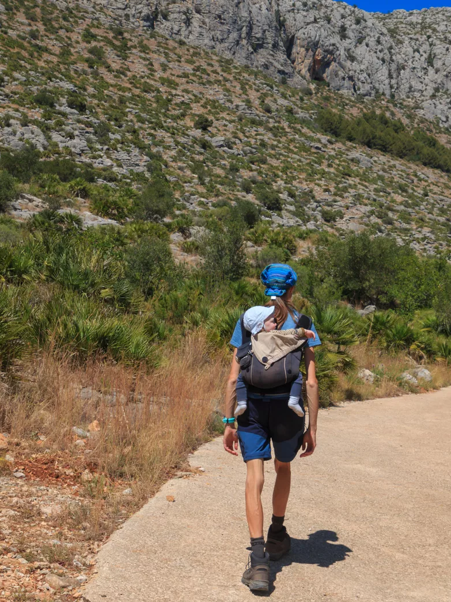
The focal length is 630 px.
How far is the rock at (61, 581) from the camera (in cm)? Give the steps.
Edge pixels: (45, 576), (77, 585)
True size ≈ 19.8 cm
Size in pixels = sqrt((77 - 45)^2 + (585 - 576)^2) = 33 px
Depth = focal length * true size / size in pixels = 630 * 19.8 / 33 = 378.0 cm
